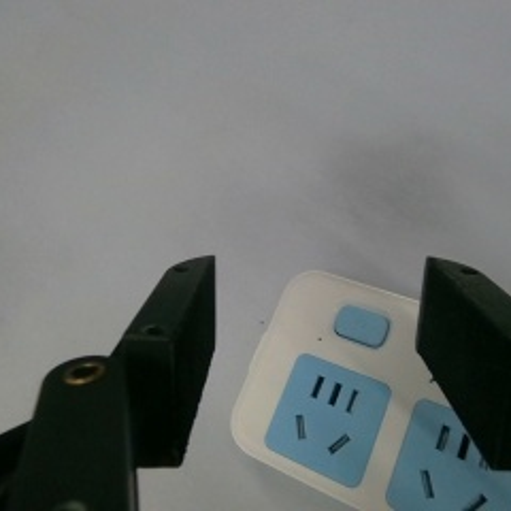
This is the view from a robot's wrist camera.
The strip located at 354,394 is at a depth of 0.153 m.
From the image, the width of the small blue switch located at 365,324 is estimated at 0.012 m.
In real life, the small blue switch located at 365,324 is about 0.017 m long.
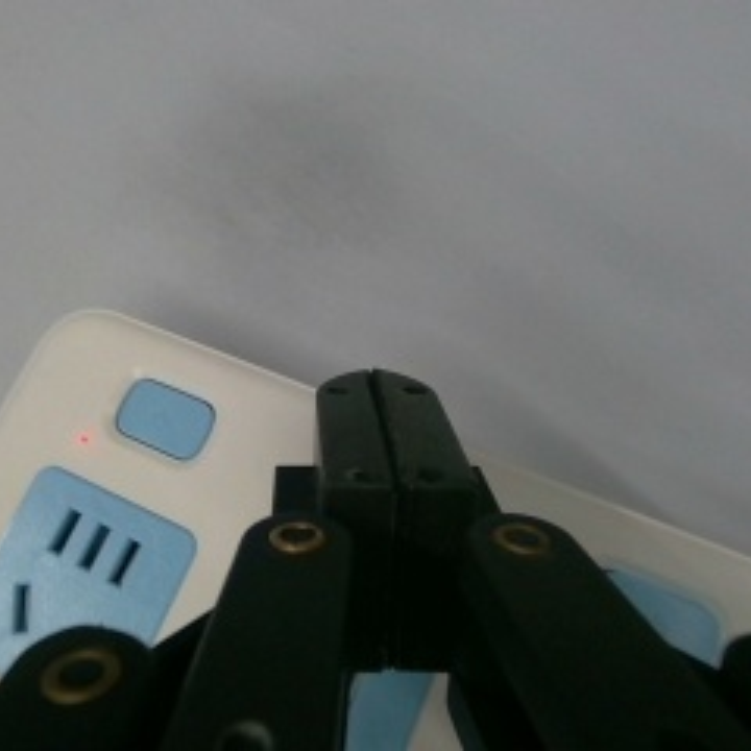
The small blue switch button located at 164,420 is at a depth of 0.122 m.
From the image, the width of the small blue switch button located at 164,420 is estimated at 0.012 m.
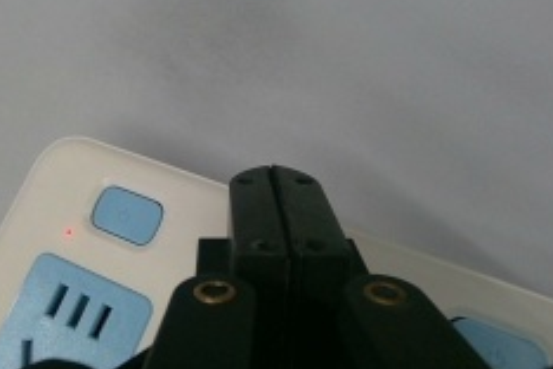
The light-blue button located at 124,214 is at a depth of 0.126 m.
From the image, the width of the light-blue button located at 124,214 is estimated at 0.011 m.
